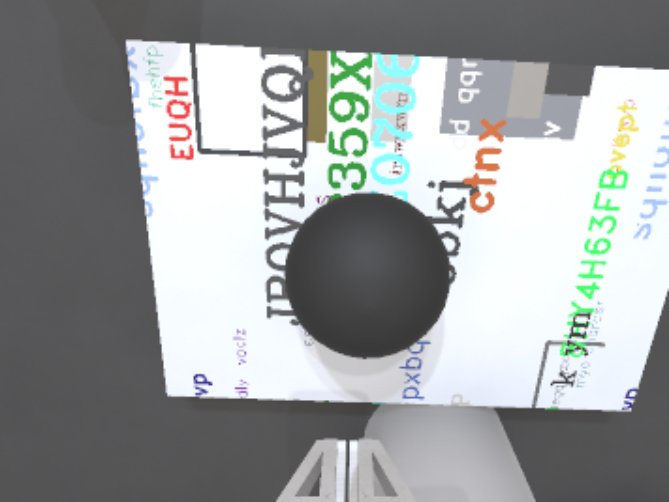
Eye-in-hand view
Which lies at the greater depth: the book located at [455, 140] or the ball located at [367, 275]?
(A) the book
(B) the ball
(A)
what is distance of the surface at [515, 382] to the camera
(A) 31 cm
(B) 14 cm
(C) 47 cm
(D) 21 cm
(D)
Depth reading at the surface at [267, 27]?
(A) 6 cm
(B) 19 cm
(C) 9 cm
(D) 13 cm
(B)
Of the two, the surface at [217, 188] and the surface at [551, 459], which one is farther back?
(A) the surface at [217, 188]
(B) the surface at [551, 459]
(B)
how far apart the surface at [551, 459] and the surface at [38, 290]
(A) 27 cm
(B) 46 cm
(A)
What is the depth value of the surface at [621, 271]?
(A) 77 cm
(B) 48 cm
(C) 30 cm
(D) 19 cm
(D)
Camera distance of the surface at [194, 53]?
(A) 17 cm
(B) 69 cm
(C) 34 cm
(A)
